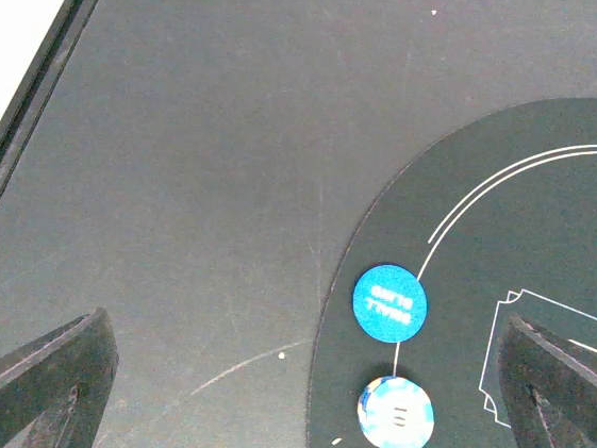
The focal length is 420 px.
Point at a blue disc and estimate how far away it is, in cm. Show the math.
Position in the image: (390, 298)
Edges: (390, 265), (390, 342)
Apparent span = 342 − 265 = 77 px
True span ≈ 4.7 cm
Depth = focal length × true span / apparent span = 420 × 4.7 / 77 = 25.6 cm
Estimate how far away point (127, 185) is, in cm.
28.3
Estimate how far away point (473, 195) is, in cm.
30.1
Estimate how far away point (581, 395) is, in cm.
6.6
